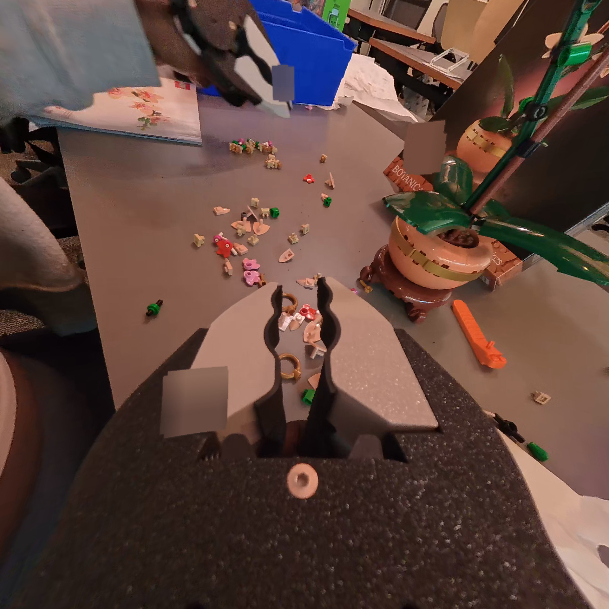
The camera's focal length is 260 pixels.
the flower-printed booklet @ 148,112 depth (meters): 0.339
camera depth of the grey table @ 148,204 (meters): 0.242
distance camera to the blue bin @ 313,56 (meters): 0.443
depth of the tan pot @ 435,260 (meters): 0.186
